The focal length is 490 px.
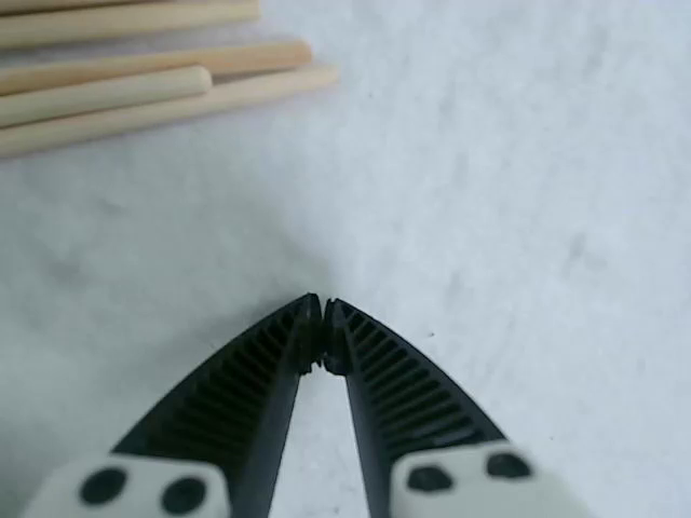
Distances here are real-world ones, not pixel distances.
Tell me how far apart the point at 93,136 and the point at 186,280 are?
4.3 cm

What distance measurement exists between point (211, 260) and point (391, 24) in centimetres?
8.6

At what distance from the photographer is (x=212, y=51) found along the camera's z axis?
0.409 ft

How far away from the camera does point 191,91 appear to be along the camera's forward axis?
12.2 cm

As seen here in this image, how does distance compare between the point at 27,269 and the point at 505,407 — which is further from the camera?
the point at 505,407

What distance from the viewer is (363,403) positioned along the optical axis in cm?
9.7

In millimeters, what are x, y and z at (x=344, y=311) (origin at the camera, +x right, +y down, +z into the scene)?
(-3, 14, 132)

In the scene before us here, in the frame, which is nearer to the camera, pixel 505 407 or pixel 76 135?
pixel 76 135

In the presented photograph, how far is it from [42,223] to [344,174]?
0.264 ft

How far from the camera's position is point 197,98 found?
125 mm

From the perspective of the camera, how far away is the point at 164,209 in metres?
0.131

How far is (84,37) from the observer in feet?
0.381

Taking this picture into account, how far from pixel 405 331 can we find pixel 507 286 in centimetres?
4.0

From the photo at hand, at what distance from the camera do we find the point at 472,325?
167 mm

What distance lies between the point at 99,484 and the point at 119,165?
81 millimetres

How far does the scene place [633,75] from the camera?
0.170 metres

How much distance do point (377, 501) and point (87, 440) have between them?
0.298 ft

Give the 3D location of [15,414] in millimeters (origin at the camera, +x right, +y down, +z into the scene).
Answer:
(-90, 41, 128)

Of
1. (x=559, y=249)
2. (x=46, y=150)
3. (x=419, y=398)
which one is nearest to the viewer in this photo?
(x=419, y=398)

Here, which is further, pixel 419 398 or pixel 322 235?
pixel 322 235

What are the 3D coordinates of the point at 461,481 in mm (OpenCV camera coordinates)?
(16, 35, 76)

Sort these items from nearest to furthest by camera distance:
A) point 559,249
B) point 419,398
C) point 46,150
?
point 419,398
point 46,150
point 559,249

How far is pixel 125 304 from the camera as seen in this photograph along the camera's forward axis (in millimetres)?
132
